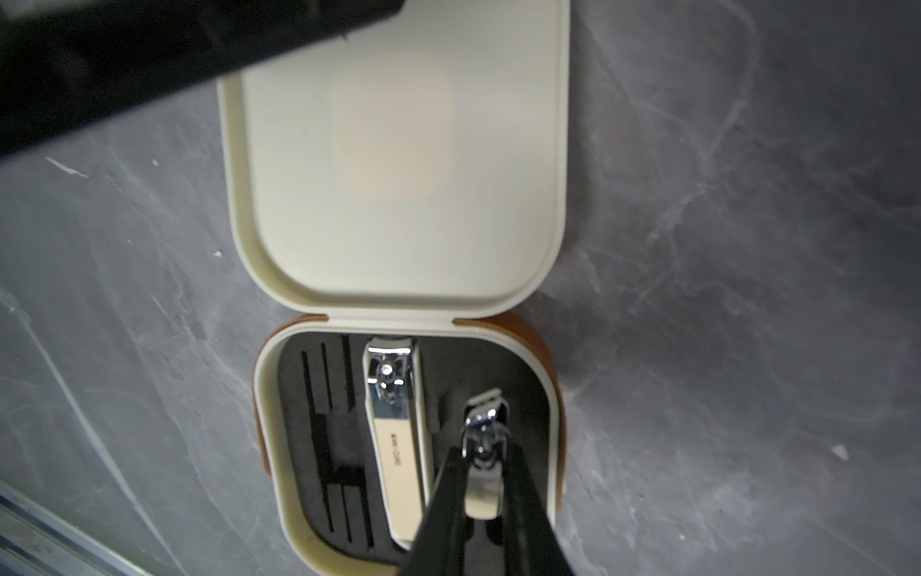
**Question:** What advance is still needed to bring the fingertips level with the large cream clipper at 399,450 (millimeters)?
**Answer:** 15 mm

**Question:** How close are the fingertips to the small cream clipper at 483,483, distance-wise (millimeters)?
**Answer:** 11 mm

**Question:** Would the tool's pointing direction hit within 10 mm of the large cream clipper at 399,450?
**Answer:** No

